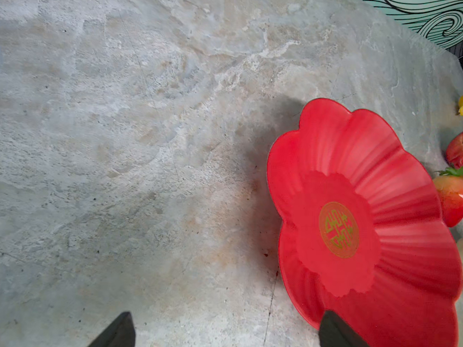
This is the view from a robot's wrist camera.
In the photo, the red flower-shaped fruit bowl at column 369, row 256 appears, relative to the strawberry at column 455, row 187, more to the left.
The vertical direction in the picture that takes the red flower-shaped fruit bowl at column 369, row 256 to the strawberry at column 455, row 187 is up.
